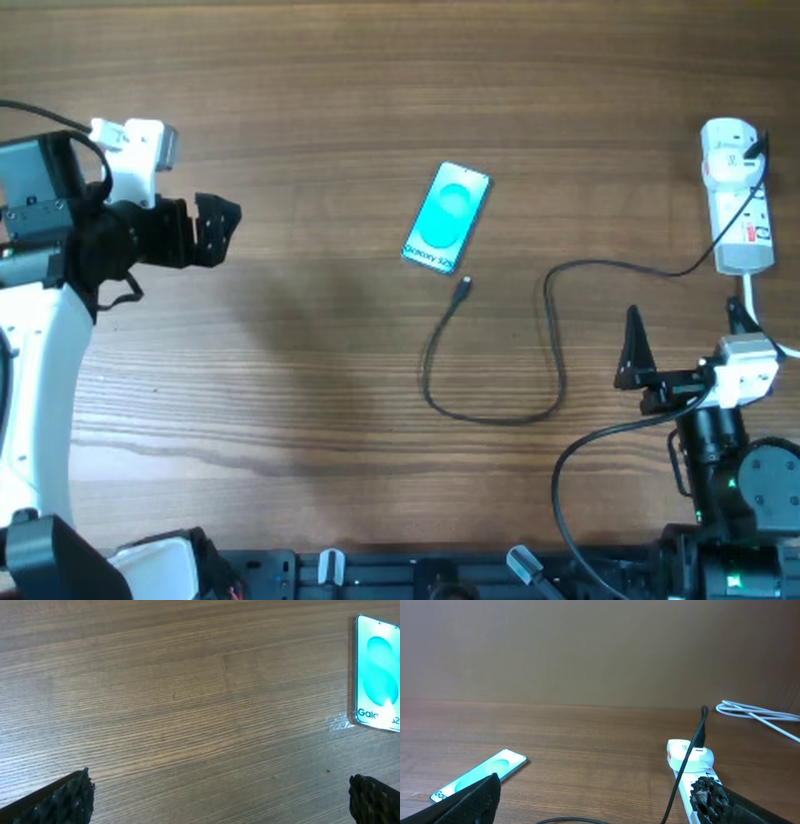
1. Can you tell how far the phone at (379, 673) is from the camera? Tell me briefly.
The phone at (379, 673) sits about 13in away.
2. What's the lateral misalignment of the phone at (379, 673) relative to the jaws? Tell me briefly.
7in right, roughly.
